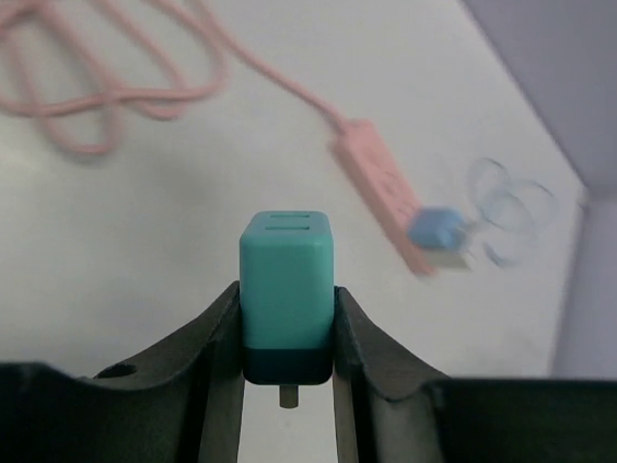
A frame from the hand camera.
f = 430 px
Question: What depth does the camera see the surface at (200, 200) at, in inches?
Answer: 13.9 in.

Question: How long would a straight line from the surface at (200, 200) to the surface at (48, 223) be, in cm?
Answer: 11.1 cm.

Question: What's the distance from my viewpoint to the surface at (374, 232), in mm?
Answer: 481 mm.

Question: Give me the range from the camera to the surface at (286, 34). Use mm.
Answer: 408 mm.

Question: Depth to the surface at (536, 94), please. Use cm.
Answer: 70.0 cm.

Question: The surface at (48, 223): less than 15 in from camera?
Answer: Yes.

